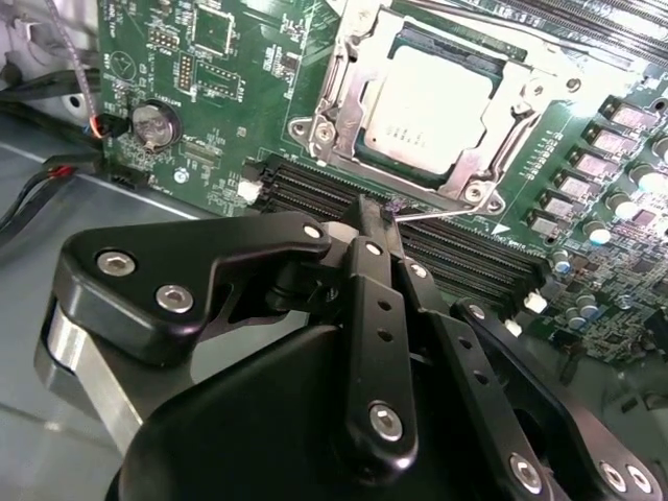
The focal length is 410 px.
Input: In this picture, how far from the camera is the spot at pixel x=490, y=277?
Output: 20.3 centimetres.
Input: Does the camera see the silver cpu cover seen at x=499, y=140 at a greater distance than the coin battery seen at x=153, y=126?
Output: No.
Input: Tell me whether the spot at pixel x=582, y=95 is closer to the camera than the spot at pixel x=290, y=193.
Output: Yes.
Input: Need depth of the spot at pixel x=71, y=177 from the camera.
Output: Somewhere near 20.2 centimetres.
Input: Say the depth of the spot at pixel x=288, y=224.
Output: 11.1 centimetres.
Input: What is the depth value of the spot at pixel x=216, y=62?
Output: Maybe 17.5 centimetres.
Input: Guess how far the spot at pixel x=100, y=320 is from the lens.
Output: Approximately 6.8 centimetres.
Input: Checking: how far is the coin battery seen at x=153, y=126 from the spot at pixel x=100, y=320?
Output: Roughly 14.9 centimetres in a straight line.
